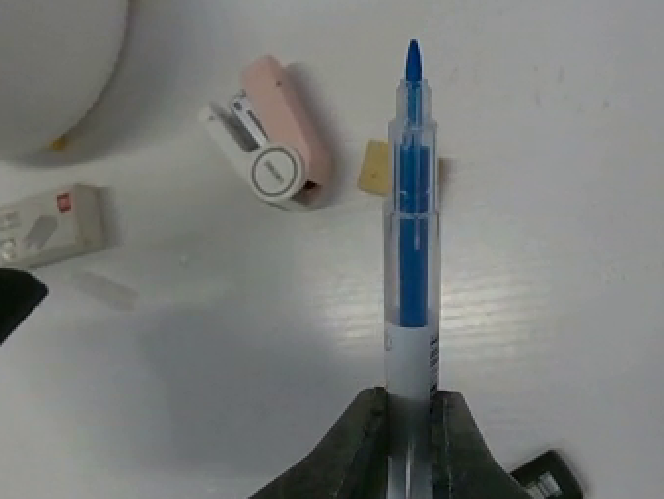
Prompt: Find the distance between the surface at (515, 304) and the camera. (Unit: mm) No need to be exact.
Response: 317 mm

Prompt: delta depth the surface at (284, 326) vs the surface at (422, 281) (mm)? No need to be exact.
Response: 228 mm

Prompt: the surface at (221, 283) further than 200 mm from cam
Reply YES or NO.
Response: YES

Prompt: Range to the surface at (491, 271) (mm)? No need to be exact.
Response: 322 mm

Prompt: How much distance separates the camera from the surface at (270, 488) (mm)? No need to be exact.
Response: 95 mm

